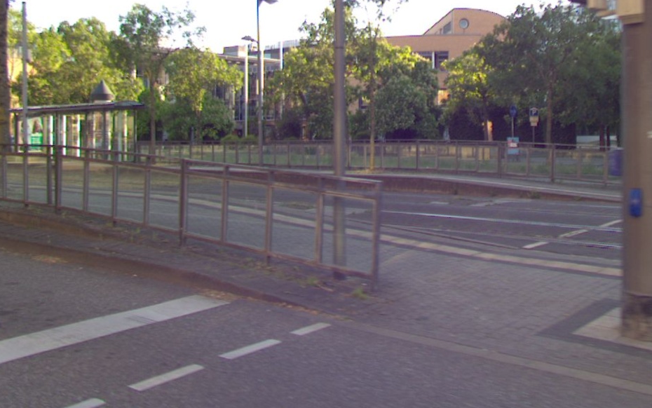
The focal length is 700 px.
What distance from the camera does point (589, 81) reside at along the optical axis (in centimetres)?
2729

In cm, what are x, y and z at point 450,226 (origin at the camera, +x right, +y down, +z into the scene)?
(196, 33, 1093)

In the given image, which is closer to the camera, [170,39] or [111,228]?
[111,228]

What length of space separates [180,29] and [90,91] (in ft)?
90.2

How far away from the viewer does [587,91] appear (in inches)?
1173

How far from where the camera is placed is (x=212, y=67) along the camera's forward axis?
148 ft

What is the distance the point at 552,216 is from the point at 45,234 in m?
8.09

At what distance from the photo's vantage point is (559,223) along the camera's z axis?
1097 cm

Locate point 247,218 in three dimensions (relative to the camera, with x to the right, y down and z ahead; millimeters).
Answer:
(-1139, 191, 10485)

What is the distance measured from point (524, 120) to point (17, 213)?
3798cm

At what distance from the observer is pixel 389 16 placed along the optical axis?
20.7m

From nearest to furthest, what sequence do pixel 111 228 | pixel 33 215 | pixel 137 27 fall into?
pixel 111 228, pixel 33 215, pixel 137 27

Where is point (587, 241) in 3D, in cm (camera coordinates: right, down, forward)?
(346, 48, 911)

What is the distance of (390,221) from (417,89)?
3849 cm

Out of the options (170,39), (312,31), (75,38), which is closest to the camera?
(170,39)

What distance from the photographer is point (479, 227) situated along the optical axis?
10.8 metres

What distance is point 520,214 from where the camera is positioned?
12.8 metres

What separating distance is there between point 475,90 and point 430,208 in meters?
31.6

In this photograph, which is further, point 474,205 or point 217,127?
point 217,127

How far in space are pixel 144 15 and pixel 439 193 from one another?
1618 cm

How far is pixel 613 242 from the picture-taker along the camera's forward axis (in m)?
8.86

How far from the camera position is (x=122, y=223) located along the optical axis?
29.1 ft

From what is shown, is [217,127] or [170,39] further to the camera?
[217,127]
